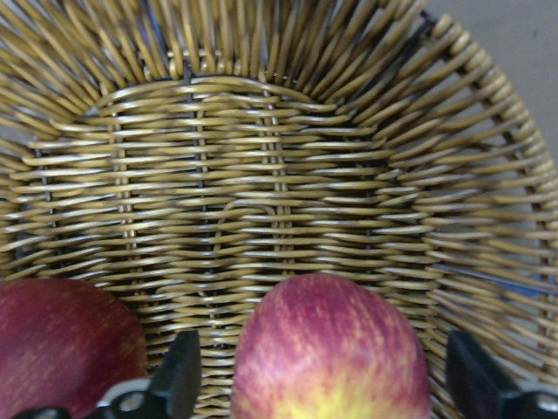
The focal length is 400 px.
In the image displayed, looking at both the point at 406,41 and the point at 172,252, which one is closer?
the point at 406,41

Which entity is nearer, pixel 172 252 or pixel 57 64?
pixel 57 64

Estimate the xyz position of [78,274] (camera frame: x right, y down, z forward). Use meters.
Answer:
(-0.086, 0.027, 0.170)

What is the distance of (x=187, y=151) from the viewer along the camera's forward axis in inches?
6.17

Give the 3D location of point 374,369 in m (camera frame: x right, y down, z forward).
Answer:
(0.025, 0.043, 0.109)

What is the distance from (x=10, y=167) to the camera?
15.4cm

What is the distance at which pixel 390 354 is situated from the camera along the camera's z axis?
112 millimetres

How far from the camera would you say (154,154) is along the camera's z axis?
0.522 ft

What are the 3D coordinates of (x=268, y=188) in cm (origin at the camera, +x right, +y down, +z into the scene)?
(-0.5, -0.9, 16.3)

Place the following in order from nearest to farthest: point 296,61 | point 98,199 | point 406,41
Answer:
point 406,41, point 296,61, point 98,199

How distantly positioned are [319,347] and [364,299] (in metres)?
0.025

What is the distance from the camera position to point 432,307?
0.169m

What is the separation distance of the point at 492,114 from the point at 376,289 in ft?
0.267

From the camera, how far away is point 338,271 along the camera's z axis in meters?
0.168

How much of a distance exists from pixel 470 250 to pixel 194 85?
0.121 meters

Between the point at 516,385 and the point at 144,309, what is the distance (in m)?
0.137

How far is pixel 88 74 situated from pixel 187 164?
0.047 m

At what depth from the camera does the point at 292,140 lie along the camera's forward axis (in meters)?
0.157

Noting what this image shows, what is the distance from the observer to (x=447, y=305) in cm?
16.4

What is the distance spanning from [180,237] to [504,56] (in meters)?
0.144

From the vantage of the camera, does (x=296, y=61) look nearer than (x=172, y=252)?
Yes

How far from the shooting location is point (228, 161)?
6.25 inches

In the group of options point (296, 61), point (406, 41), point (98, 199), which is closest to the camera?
point (406, 41)
